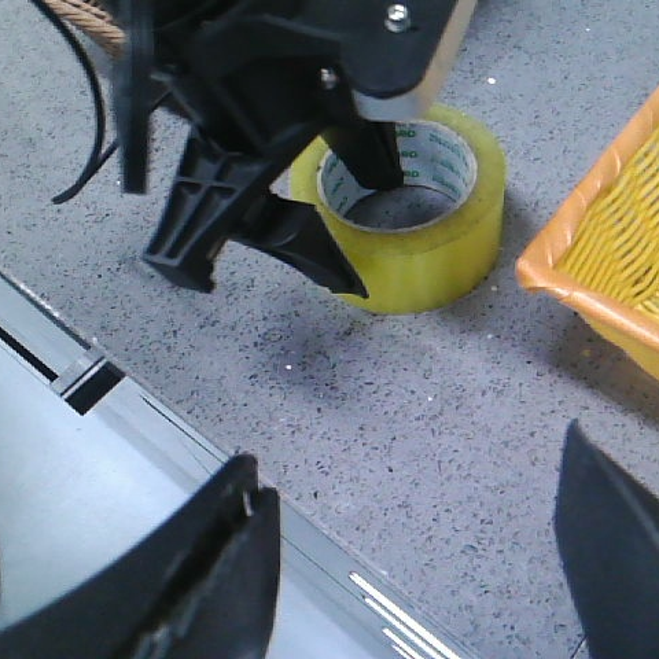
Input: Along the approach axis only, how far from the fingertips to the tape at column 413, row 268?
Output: Roughly 21.1 cm.
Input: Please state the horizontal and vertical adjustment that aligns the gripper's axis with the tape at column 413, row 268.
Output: 0.2 cm to the right, 2.2 cm down.
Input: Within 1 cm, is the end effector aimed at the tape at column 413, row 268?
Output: No
